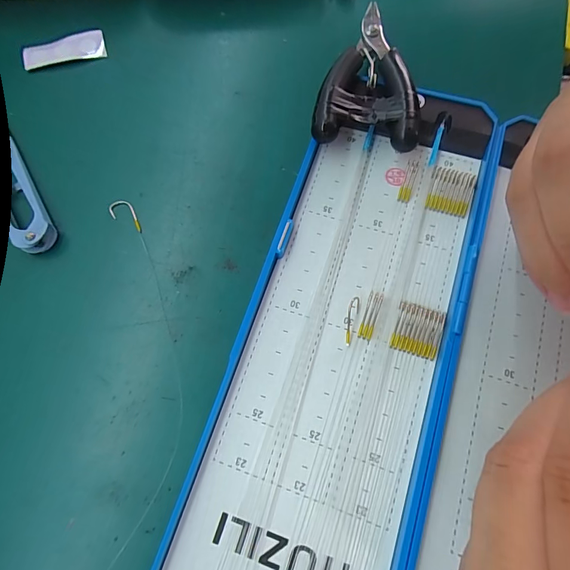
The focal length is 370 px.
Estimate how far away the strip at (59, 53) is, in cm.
21.6
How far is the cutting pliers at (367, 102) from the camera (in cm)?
19.5
